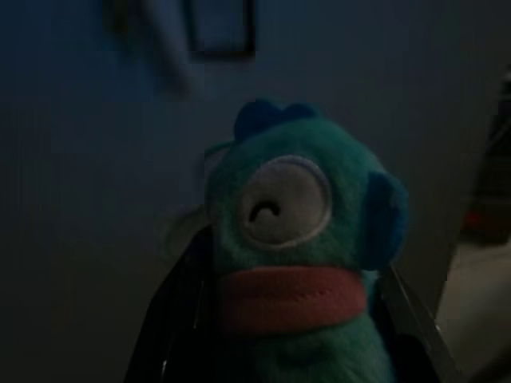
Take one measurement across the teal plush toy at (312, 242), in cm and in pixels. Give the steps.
Physical size ≈ 4.4 cm
Opposite edges: (214, 242), (401, 242)
Size in the image = 401 − 214 = 187 px
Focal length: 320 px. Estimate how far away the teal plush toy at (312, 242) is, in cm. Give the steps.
Depth = focal length × physical size / size in the image = 320 × 4.4 / 187 = 7.5 cm
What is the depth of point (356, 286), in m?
0.071
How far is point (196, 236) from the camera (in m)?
0.095
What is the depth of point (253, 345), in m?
0.068
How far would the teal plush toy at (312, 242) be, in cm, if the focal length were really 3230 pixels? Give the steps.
Depth = focal length × physical size / size in the image = 3230 × 4.4 / 187 = 76.0 cm
